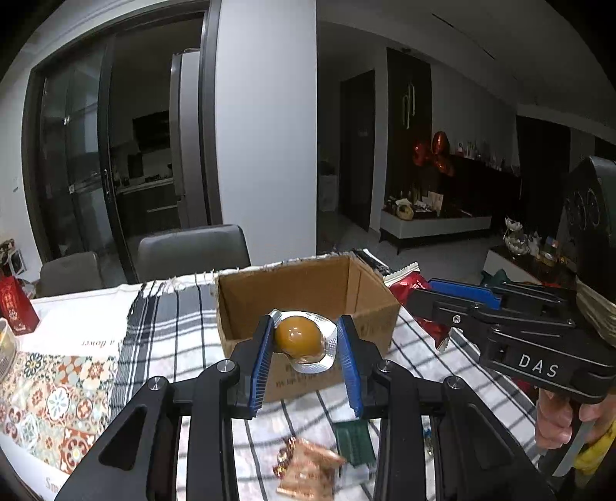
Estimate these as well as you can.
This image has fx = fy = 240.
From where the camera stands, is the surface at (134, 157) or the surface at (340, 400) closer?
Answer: the surface at (340, 400)
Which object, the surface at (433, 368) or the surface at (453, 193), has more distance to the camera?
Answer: the surface at (453, 193)
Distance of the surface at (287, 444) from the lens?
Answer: approximately 23.5 centimeters
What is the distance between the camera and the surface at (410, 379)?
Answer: approximately 6.8 centimeters
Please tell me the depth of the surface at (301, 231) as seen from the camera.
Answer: approximately 152.9 centimeters
